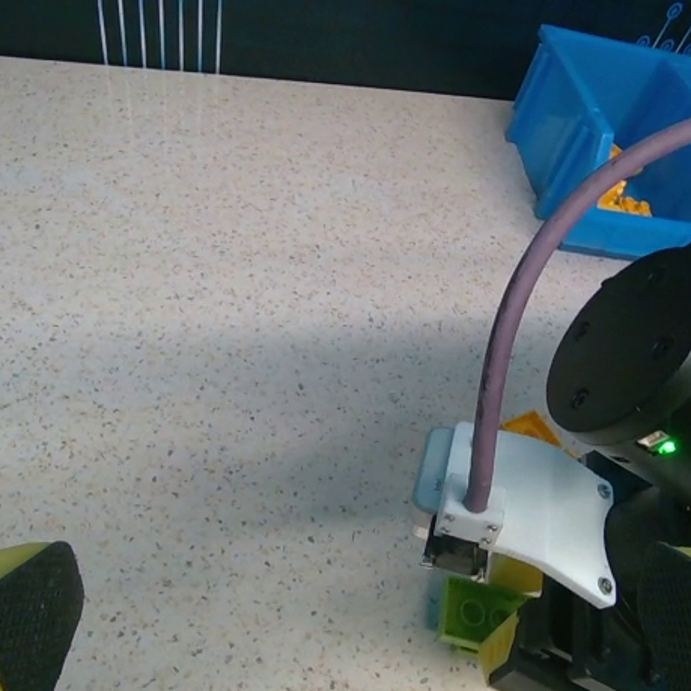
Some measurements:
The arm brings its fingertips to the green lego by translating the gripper 6 cm right, 18 cm down and 15 cm forward.
